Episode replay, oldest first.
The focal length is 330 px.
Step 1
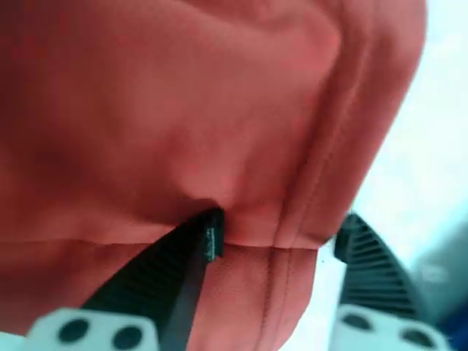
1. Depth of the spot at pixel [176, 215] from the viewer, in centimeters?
12.8
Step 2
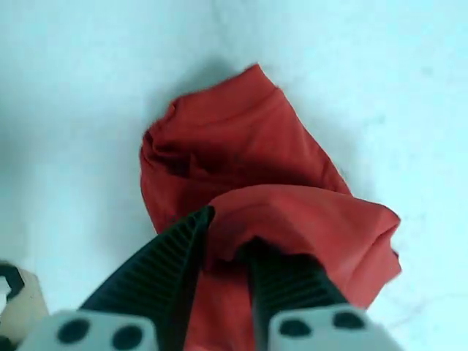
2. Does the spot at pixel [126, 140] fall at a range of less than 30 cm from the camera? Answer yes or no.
Yes
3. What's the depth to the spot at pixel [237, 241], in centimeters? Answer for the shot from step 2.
11.6
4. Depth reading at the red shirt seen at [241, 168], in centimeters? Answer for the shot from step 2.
19.8
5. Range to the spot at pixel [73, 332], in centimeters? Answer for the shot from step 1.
7.0
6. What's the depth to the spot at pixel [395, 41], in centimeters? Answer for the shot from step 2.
22.7
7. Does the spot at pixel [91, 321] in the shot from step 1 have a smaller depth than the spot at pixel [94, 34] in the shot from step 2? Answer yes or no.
Yes
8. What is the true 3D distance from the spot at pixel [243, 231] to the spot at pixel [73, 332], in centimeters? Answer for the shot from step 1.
7.5
